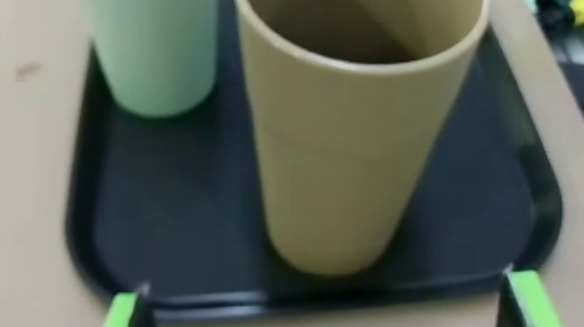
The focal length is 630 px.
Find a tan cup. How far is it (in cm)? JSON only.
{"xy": [363, 11], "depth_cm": 26.1}
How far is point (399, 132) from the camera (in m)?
0.202
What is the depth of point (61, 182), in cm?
33.8
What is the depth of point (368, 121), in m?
0.194
